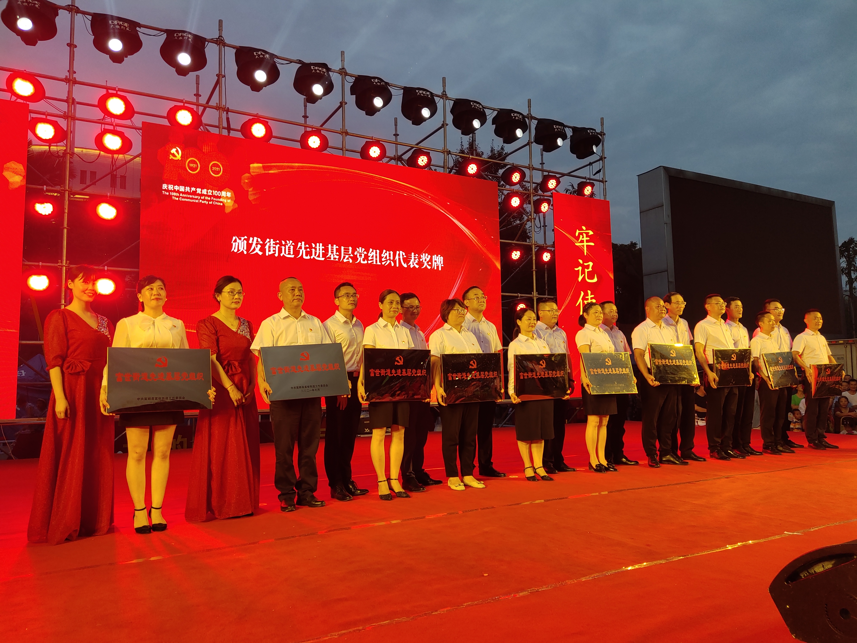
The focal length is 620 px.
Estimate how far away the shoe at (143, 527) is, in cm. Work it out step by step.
Opposite edges: (140, 508), (143, 534)
True size across the line of sight ≈ 16.5 cm
Apparent size = √((143 − 140)² + (534 − 508)²) = 26 px
Depth = focal length × true size / apparent size = 620 × 16.5 / 26 = 393.5 cm
